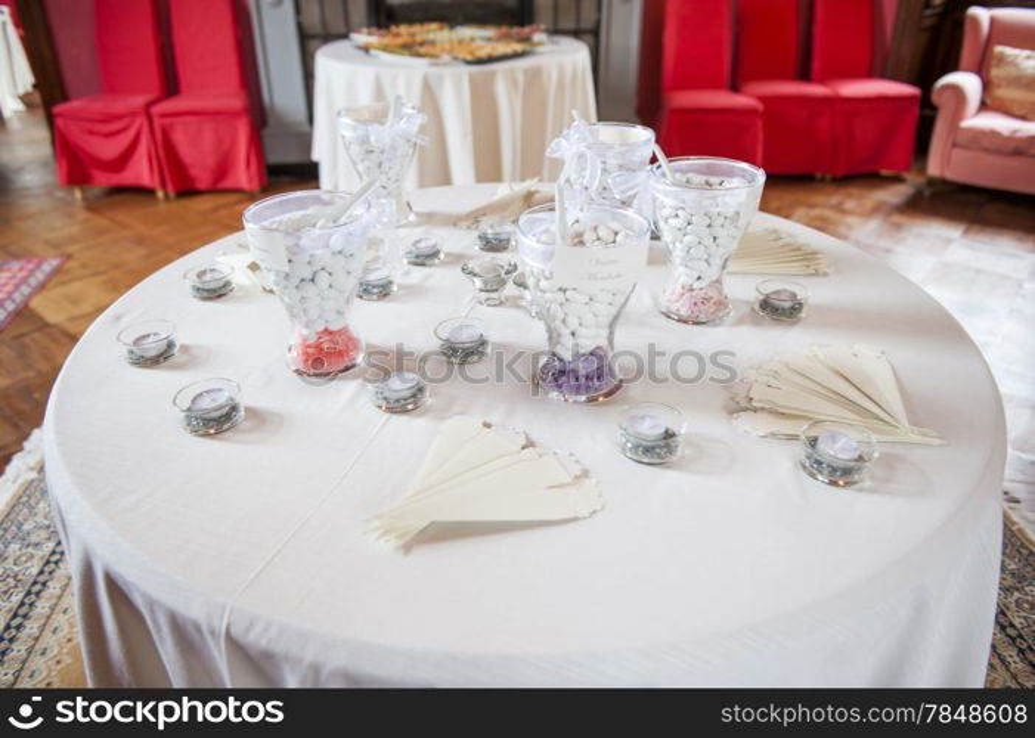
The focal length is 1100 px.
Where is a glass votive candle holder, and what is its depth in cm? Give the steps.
Pixel: (837, 452)
Endpoints: (802, 445), (873, 461)
Apparent span = sqrt((873 - 802)**2 + (461 - 445)**2) = 73 px
Physical span ~ 6.5 cm
Distance from the camera = focal length * physical span / apparent span = 1100 * 6.5 / 73 = 97.9 cm
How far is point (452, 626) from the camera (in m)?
0.838
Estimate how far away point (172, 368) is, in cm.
117.4
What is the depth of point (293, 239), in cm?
107.2
